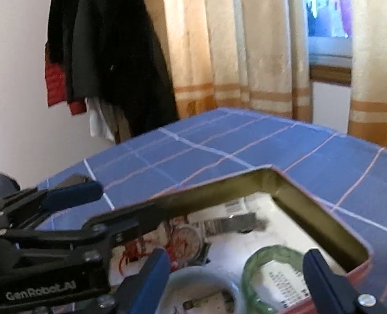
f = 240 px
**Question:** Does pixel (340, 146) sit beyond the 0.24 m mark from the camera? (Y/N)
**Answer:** Y.

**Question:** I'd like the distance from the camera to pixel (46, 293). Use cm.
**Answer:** 7.6 cm.

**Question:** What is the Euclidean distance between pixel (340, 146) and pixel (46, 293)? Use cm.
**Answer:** 40.2 cm.

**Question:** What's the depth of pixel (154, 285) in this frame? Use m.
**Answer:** 0.087 m.

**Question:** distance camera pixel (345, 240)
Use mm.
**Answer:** 140 mm.

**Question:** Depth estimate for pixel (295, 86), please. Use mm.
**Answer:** 754 mm.

